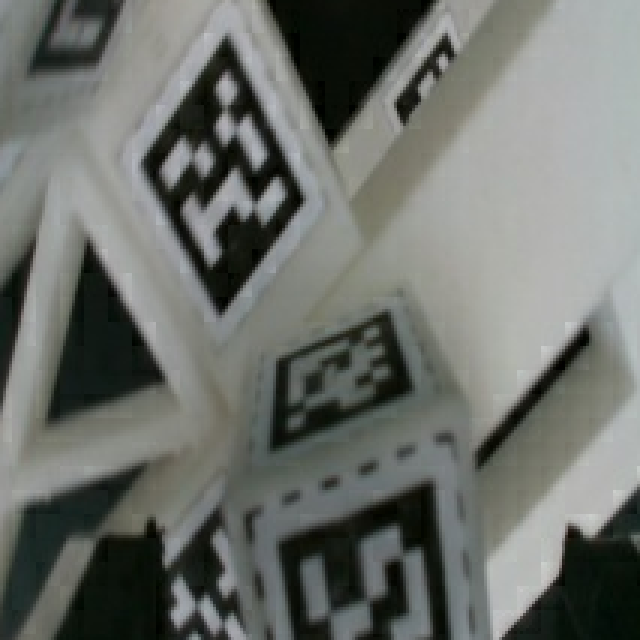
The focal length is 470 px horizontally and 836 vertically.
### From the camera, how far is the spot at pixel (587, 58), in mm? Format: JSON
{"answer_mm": 80}

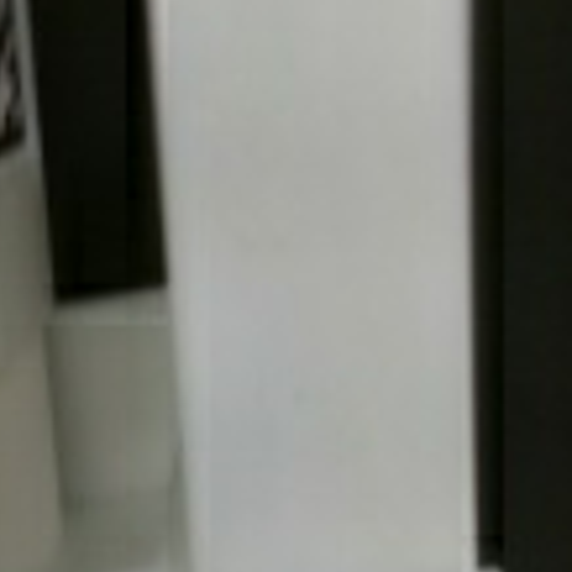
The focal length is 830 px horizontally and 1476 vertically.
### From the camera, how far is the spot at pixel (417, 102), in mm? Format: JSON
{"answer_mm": 82}

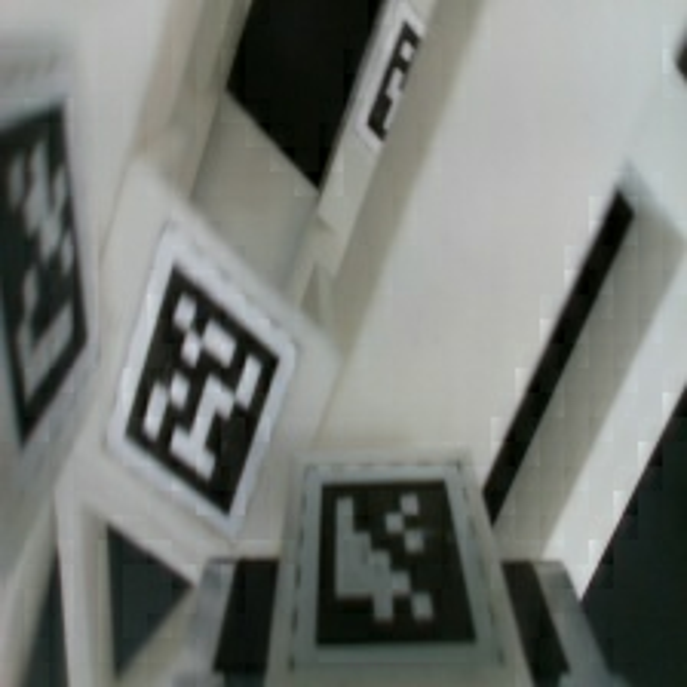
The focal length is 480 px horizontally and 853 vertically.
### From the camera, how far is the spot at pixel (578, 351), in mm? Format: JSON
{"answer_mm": 192}

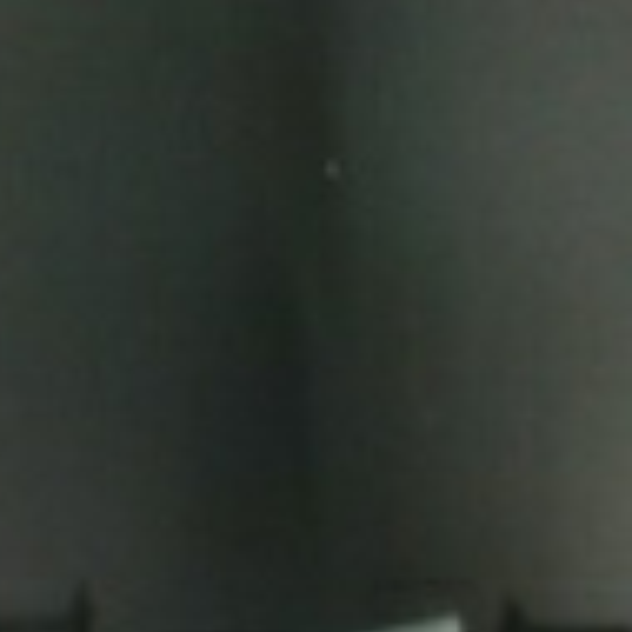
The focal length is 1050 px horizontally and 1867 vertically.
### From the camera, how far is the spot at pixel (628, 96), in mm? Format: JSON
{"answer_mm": 110}

